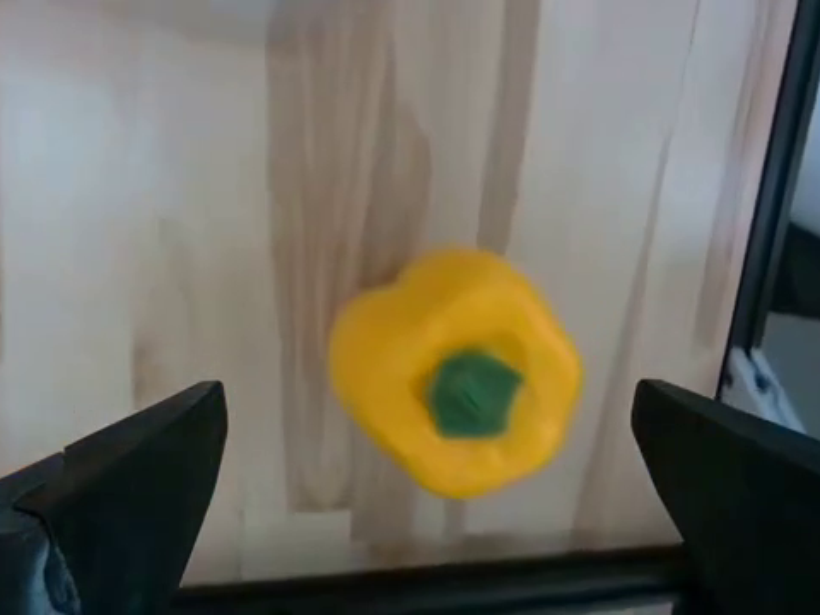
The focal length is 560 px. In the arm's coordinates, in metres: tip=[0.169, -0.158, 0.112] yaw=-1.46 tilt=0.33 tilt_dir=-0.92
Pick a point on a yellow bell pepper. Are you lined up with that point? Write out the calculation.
Yellow bell pepper: pixel (456, 371)
Where the gripper would land: (320, 307)
Error right in the picture: about 0.029 m
Error up in the picture: about -0.009 m
Picture right, in the arm's axes = (cos(yaw), sin(yaw)) = (cos(-1.46), sin(-1.46)) = (0.111, -0.994)
Picture up, in the arm's axes = (-sin(yaw), cos(yaw)) = (0.994, 0.111)
Move = error right * picture right + error up * picture up = 0.029 * (0.111, -0.994) + (-0.009) * (0.994, 0.111) = (-0.006, -0.030) m
New position = tip + move = (0.169, -0.158) + (-0.006, -0.030) = (0.163, -0.188) m
Distance to move = sqrt((-0.006)^2 + (-0.030)^2) = 0.031 m
Lined up (within 0.02 m)? 0.031 >= 0.02, so no
